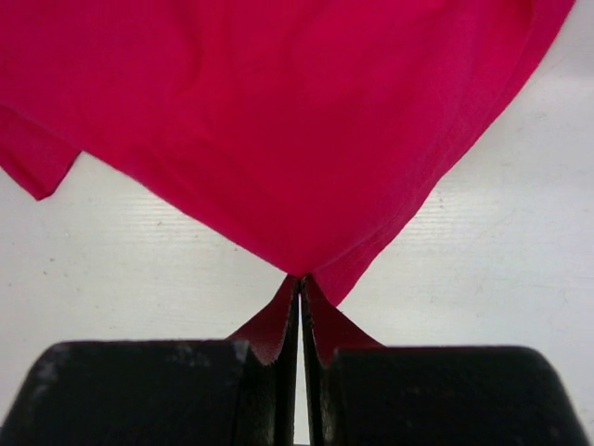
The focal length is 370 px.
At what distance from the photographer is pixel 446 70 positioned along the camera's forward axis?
216 millimetres

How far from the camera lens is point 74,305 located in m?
0.308

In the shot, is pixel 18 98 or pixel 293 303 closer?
pixel 293 303

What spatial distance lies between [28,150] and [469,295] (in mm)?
347

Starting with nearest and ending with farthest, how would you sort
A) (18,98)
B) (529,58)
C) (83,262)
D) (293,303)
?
(293,303), (529,58), (18,98), (83,262)

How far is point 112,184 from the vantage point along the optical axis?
0.884 feet

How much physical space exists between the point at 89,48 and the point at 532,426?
0.286 m

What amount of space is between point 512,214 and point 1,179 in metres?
0.379

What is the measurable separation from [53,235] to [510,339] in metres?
0.374

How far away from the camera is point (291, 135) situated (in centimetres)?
24.1

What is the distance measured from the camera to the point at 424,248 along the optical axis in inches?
10.59

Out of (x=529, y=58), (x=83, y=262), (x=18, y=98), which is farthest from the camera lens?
(x=83, y=262)

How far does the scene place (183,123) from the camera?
0.243 meters

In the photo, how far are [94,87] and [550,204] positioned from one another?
1.051 feet

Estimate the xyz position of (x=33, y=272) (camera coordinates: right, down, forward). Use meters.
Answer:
(-0.225, 0.036, 0.300)

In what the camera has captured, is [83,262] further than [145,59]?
Yes

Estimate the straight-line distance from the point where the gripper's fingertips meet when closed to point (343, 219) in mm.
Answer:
106

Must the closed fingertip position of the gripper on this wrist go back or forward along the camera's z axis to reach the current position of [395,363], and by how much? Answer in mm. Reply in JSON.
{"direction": "back", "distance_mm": 116}

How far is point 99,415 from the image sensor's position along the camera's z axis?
0.030 m

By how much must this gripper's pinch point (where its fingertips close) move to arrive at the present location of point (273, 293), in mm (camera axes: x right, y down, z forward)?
(-23, 33, 141)

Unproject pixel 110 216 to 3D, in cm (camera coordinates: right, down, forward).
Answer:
(-14.8, -1.0, 27.8)

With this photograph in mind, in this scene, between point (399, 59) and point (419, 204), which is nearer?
point (399, 59)

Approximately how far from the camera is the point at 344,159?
0.241m

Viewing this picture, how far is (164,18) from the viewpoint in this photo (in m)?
0.220

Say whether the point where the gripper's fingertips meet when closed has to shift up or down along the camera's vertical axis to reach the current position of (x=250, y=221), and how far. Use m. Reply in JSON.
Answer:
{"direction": "up", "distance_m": 0.023}

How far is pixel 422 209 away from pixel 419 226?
0.042 feet

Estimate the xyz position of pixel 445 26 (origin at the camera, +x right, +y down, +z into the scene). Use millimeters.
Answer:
(82, -118, 210)
